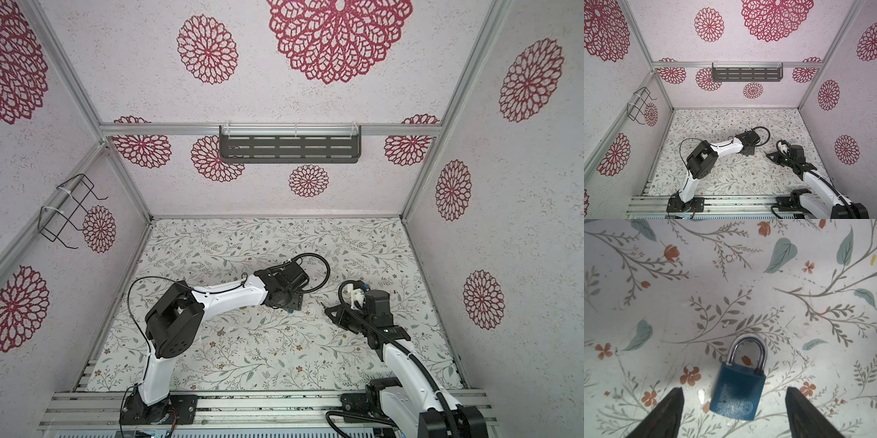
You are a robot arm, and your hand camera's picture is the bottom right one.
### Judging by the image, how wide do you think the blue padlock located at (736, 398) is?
about 3.7 cm

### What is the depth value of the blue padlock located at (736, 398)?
about 11.4 cm

